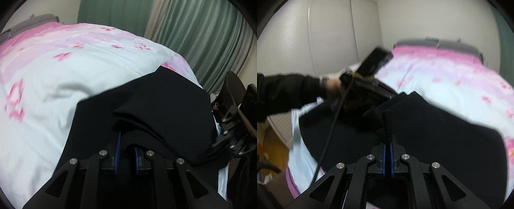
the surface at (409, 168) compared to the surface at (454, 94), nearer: the surface at (409, 168)
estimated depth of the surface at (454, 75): 39.8 cm
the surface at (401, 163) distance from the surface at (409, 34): 245.2 cm
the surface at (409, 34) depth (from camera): 172.2 cm
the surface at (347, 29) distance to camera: 127.4 cm
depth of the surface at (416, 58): 77.2 cm
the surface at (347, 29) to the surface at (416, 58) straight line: 150.2 cm
